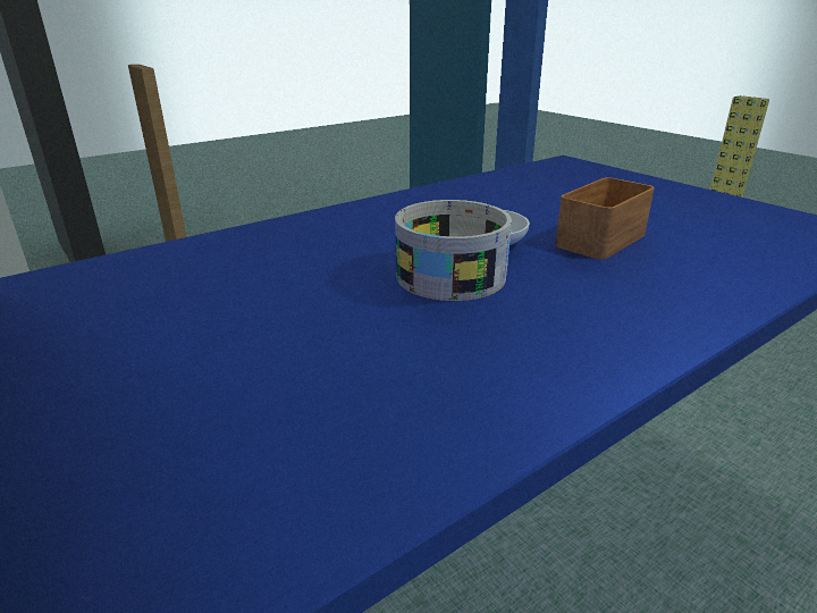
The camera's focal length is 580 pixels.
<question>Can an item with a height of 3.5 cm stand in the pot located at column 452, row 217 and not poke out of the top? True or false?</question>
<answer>True.</answer>
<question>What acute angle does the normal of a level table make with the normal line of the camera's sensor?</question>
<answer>62°.</answer>
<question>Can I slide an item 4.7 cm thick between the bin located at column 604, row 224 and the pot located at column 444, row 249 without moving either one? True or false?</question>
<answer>True.</answer>
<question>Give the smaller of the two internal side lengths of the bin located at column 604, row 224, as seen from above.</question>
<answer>6.5 cm.</answer>
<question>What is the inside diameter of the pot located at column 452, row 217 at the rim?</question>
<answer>11.6 cm.</answer>
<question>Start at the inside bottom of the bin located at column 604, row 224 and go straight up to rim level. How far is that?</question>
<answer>6.2 cm.</answer>
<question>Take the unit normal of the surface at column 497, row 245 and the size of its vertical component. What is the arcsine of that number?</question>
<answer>0°.</answer>
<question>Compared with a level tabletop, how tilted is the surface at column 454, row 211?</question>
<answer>90°.</answer>
